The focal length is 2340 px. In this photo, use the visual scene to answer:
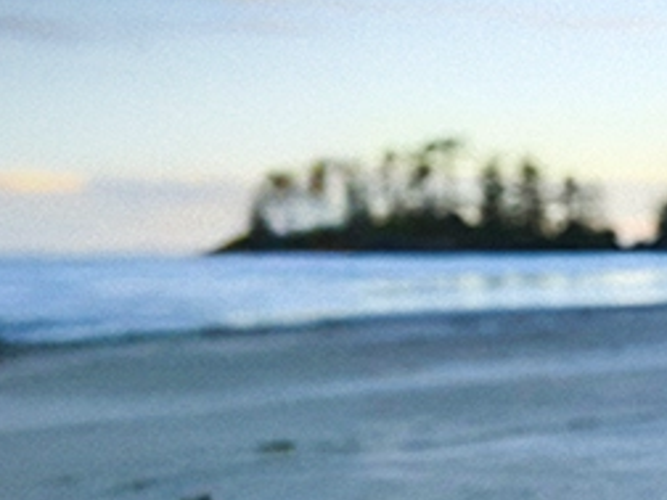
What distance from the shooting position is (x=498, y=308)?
28.6 meters

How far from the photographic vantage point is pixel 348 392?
1425 centimetres

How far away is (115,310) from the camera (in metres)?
30.6

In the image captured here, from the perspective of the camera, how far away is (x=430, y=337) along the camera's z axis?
830 inches

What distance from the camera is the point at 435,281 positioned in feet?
144

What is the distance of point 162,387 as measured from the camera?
15.4 metres

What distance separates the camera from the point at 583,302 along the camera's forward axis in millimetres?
29874

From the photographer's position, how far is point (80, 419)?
42.7ft
